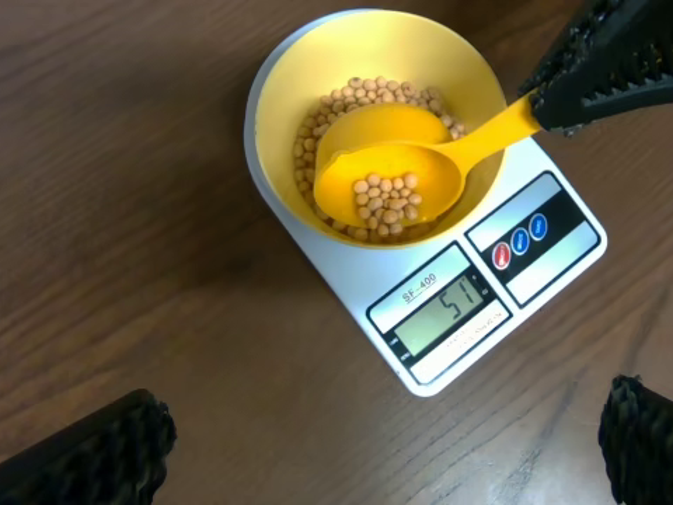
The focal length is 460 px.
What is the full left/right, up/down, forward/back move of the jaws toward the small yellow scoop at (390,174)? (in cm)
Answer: Right 0.2 cm, then up 1.6 cm, then forward 12.2 cm.
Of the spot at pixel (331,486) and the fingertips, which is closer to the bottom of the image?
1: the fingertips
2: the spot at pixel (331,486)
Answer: 2
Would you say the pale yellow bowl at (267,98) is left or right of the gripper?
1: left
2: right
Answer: 1
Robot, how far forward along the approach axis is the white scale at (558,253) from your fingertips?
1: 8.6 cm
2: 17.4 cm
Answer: 2
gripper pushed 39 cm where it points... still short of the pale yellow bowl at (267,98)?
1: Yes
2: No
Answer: 2
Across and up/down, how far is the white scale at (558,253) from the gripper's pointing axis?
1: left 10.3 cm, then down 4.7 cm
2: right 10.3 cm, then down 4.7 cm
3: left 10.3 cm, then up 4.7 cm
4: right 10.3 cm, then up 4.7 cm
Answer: 2
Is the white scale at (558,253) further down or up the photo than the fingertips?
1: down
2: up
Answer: 2
